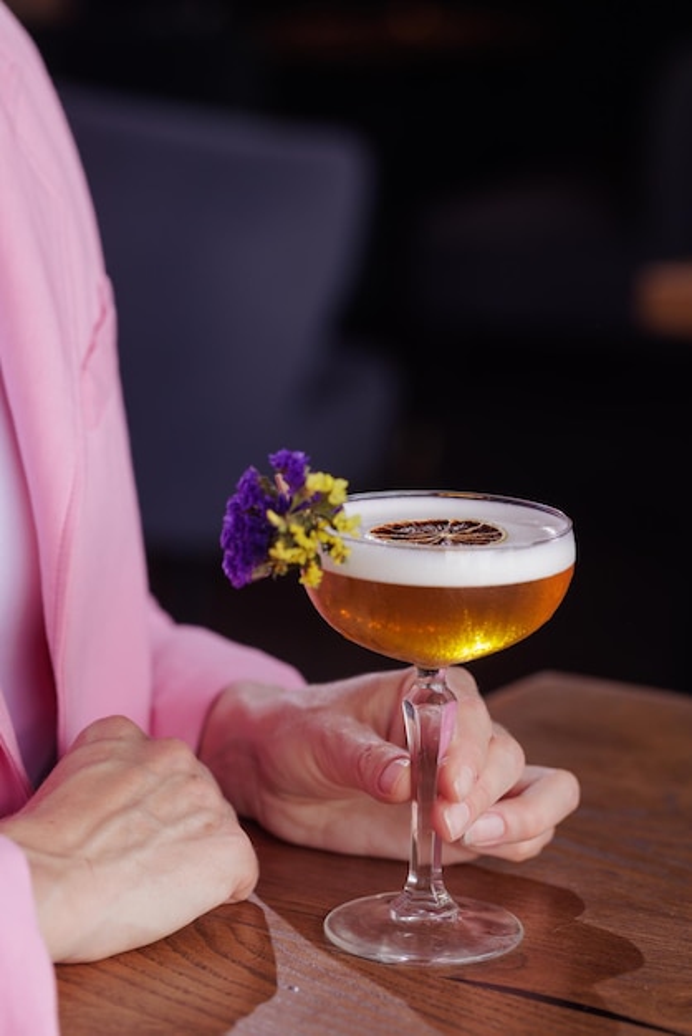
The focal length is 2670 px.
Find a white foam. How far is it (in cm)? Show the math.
Pixel: (457, 561)
Edges: (325, 558), (573, 541)
Size in the image = √((573 - 325)² + (558 - 541)²) = 249 px
Real size ≈ 8.7 cm
Distance = focal length × real size / size in the image = 2670 × 8.7 / 249 = 93.3 cm
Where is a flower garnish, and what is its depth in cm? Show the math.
Pixel: (283, 522)
Edges: (224, 571), (343, 479)
Size in the image = √((343 - 224)² + (571 - 479)²) = 150 px
Real size ≈ 5.1 cm
Distance = focal length × real size / size in the image = 2670 × 5.1 / 150 = 90.8 cm
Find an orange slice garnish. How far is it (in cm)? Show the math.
Pixel: (441, 532)
Edges: (370, 530), (505, 533)
Size in the image = √((505 - 370)² + (533 - 530)²) = 135 px
Real size ≈ 4.9 cm
Distance = focal length × real size / size in the image = 2670 × 4.9 / 135 = 96.9 cm
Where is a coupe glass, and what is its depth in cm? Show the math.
Pixel: (434, 626)
Edges: (414, 960), (454, 494)
Size in the image = √((454 - 414)² + (960 - 494)²) = 468 px
Real size ≈ 16.6 cm
Distance = focal length × real size / size in the image = 2670 × 16.6 / 468 = 94.7 cm
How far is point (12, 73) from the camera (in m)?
1.123
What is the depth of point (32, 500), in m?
1.073
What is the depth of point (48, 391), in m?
1.065
